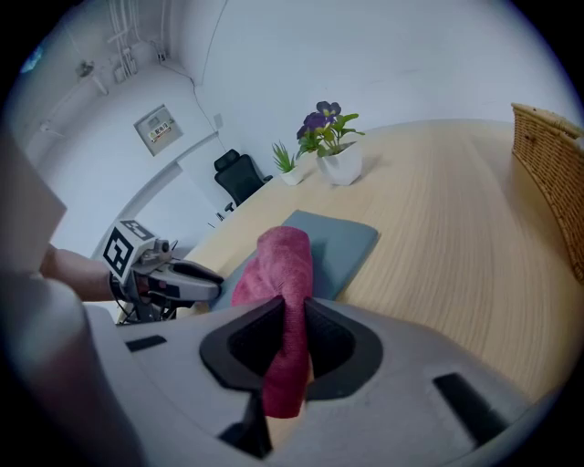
Roughly how far is pixel (310, 181) from pixel (192, 309) in the actual scene? [cm] Leave out the unit.
Answer: 41
Between pixel (214, 175) and pixel (192, 309), which is nearer the lens?
Answer: pixel (192, 309)
Which is farther away in this picture, pixel (228, 171) or pixel (373, 179)?
Answer: pixel (228, 171)
Tell me how far into the scene pixel (310, 181) sits, measured from the camera. [cm] Leave out the unit.
Answer: 37
Which one is deeper in the image, pixel (317, 265) or pixel (168, 257)?
Answer: pixel (168, 257)
How far apart, point to point, are pixel (214, 175) and pixel (317, 265)? [cm] Leave out the unit.
Answer: 211
From pixel (373, 179), how far is pixel (228, 171)? [cm] Leave out the unit.
Answer: 183
